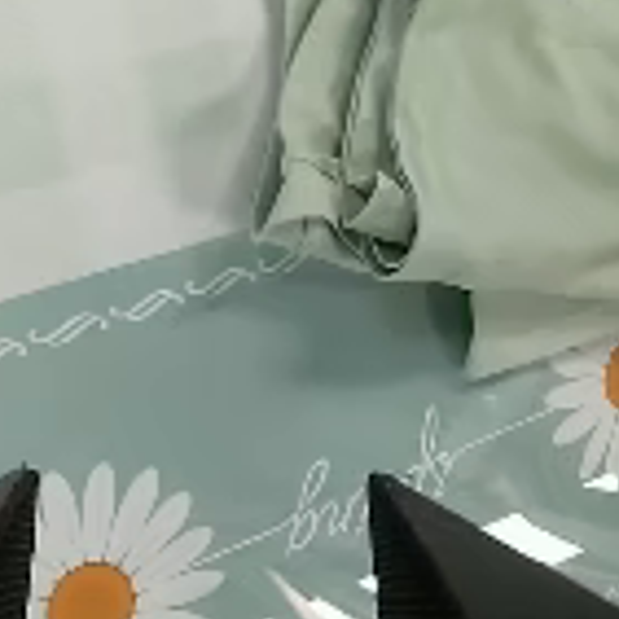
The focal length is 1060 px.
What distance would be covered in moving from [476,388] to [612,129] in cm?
15.1

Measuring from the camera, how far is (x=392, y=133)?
0.472 m

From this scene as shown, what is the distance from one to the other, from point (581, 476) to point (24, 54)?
1.143 feet

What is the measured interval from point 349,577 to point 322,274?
0.140m

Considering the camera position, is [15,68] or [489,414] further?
[489,414]

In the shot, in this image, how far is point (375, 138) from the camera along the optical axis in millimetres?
473

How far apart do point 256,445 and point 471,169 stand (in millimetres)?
167

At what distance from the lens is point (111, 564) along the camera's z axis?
421 millimetres

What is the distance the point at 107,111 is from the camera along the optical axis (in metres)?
0.407

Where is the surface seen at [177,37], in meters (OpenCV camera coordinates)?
(-0.052, -0.109, 0.421)

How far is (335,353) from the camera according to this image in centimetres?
47.1

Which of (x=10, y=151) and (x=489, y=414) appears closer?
(x=10, y=151)

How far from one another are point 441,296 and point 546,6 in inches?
5.80

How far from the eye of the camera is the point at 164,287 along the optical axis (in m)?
0.426

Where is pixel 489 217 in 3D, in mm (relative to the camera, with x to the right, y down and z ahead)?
(84, -43, 509)

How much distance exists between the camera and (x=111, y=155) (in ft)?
1.345

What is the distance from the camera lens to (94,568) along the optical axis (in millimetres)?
417

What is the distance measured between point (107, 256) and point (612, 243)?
10.75 inches

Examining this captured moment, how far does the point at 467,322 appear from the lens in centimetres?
50.9

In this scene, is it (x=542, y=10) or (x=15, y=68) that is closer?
(x=15, y=68)

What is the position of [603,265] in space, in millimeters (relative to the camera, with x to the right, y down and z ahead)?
(149, -22, 553)
